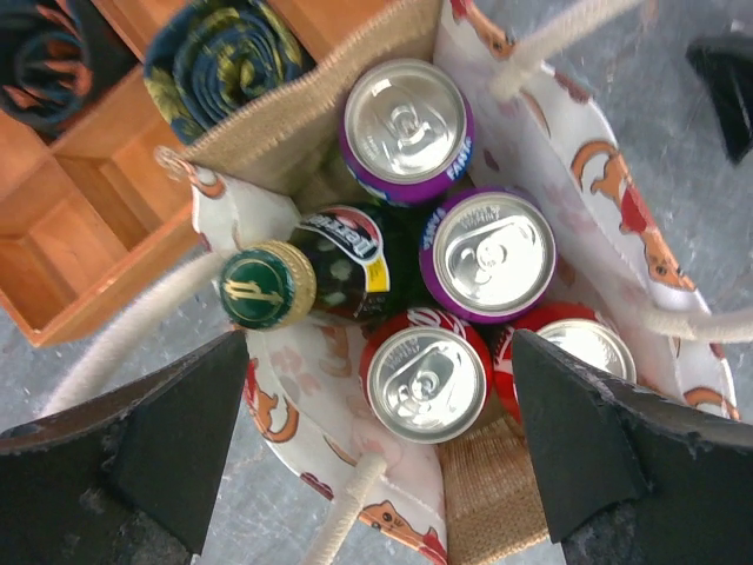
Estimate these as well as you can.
Operator: teleop here, will the red can at (425,373) fit between the pads at 0.1 meters open?
Options: No | Yes
Robot: Yes
Operator: Distance of the green Perrier bottle from the lens?
Options: 0.193 meters | 0.370 meters
Robot: 0.193 meters
Operator: How far is the red can at (425,373) from where the picture was taken?
Options: 0.095 meters | 0.950 meters | 0.205 meters | 0.441 meters
Robot: 0.205 meters
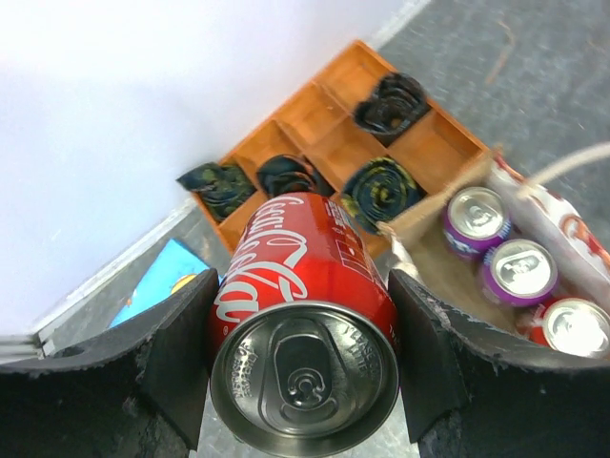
Operator: teleop here, will the purple aluminium can at (477,221) fit between the pads at 0.1 meters open?
Options: Yes | No
Robot: Yes
Operator: Distance of the purple aluminium can at (477,221) from the lens?
Options: 0.134 meters | 0.081 meters | 0.222 meters | 0.369 meters
Robot: 0.369 meters
Operator: How far is the red cola can at (303,317) from where the picture was taken?
Options: 1.044 meters | 0.478 meters | 0.100 meters | 0.219 meters
Robot: 0.100 meters
